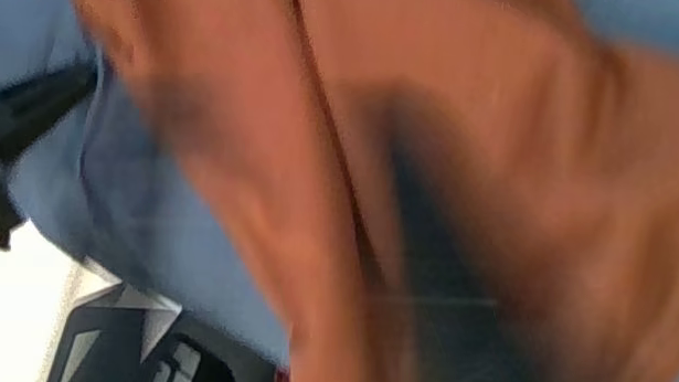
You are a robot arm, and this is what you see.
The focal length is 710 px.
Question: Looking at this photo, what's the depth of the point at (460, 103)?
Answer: 284 mm

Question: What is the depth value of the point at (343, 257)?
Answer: 299 mm

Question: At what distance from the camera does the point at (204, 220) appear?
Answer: 380 mm

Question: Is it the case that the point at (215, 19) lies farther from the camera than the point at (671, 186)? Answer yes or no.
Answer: yes

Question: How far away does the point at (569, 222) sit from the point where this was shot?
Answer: 264 mm

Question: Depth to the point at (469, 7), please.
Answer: 277 mm

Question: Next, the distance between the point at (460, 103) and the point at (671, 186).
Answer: 75 mm

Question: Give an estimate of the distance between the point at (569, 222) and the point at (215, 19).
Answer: 179 mm

